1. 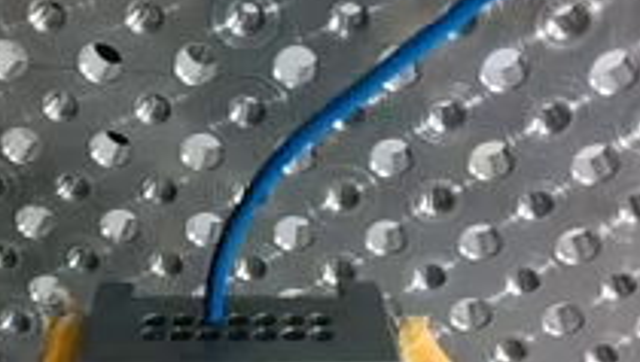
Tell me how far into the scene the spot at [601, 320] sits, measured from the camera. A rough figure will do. about 0.21 m
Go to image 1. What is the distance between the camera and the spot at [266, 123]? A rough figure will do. about 0.19 m
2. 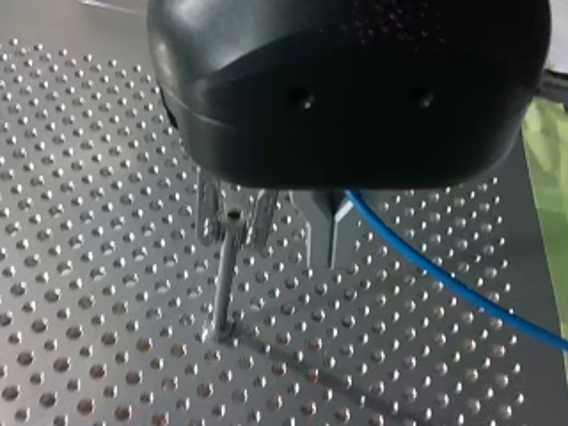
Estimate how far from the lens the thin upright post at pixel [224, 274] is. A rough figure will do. about 0.27 m
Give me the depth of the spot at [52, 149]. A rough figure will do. about 0.38 m
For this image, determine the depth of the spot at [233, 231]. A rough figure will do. about 0.23 m
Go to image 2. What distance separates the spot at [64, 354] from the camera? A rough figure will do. about 0.30 m
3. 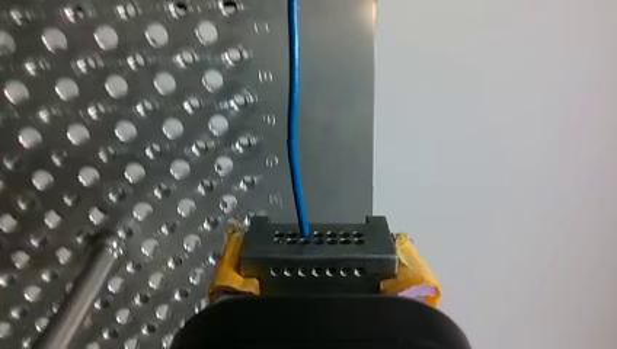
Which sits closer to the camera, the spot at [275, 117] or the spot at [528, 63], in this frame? the spot at [275, 117]
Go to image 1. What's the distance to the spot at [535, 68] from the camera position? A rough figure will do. about 0.18 m
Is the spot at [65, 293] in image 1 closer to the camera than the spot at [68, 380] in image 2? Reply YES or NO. YES
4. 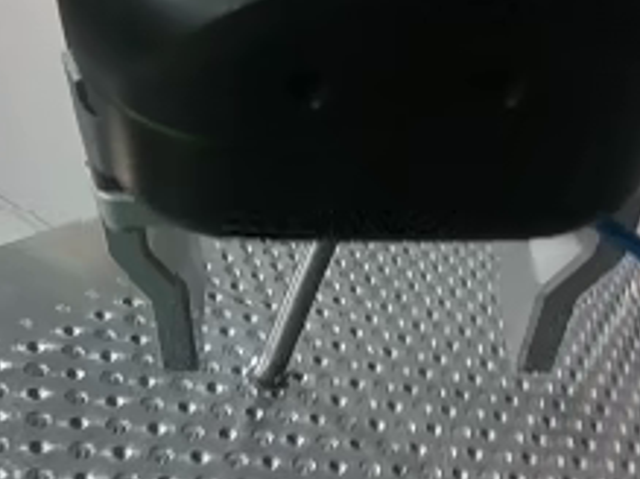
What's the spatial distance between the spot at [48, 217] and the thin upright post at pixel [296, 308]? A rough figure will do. about 1.45 m
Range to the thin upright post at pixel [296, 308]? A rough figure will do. about 0.36 m
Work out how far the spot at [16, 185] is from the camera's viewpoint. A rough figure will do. about 1.73 m
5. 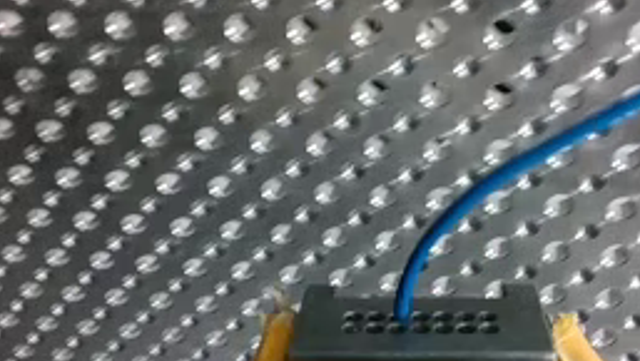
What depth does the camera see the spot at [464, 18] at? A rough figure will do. about 0.22 m
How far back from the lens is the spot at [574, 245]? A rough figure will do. about 0.25 m
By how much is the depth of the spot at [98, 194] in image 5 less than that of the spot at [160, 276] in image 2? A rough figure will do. 0.05 m
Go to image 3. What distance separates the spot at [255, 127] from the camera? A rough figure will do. about 0.20 m
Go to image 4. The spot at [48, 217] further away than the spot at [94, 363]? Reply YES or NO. YES
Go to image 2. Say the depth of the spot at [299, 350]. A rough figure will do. about 0.33 m
